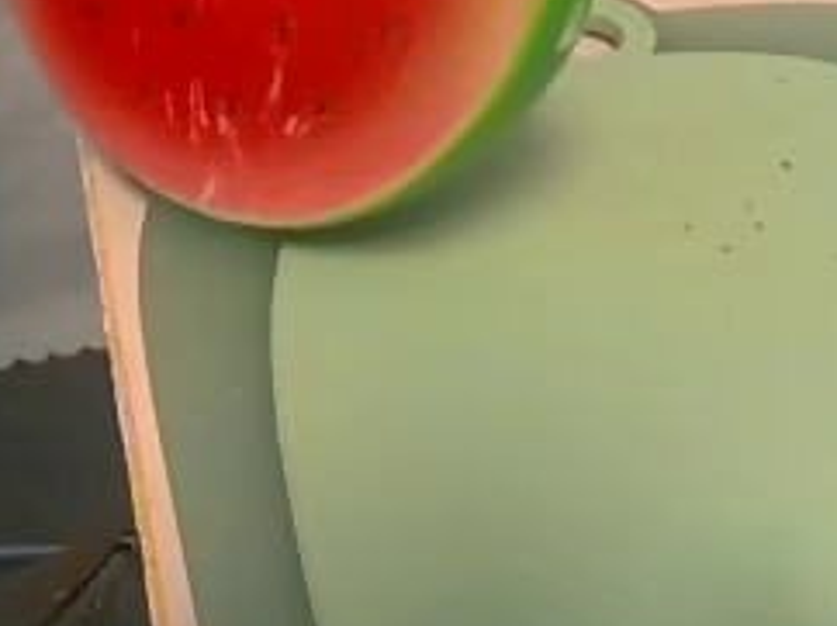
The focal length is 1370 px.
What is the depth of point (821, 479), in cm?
23.4
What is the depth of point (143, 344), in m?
0.256
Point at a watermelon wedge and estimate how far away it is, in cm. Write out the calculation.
Position in the image: (285, 39)
Edges: (33, 46), (576, 32)
Size in pixels = √((576 - 33)² + (46 - 32)²) = 543 px
Actual size ≈ 10.1 cm
Distance from the camera = focal length · actual size / size in pixels = 1370 · 10.1 / 543 = 25.5 cm
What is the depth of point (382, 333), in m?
0.256
